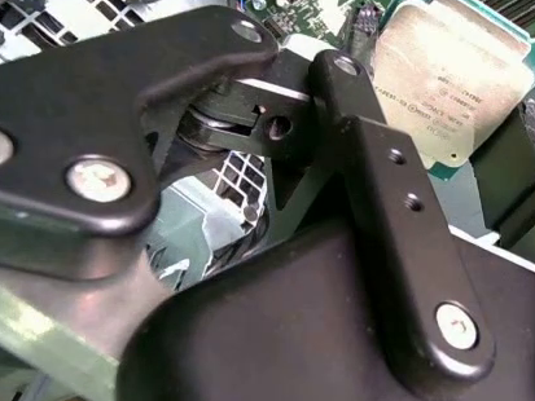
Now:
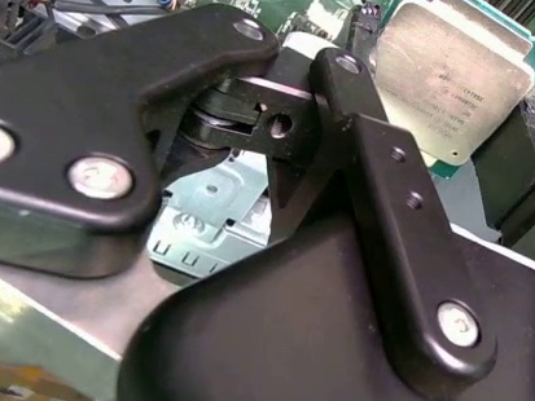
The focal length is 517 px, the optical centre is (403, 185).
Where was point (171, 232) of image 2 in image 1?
hidden
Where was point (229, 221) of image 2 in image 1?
hidden
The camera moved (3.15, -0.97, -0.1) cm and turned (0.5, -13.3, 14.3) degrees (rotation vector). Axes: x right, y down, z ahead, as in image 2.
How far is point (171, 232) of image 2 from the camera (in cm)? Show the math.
Same point in image 1: hidden, so can't triangulate
Estimated depth ≈ 31.6 cm
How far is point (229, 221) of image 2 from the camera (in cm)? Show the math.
Same point in image 1: hidden, so can't triangulate
Estimated depth ≈ 31.3 cm
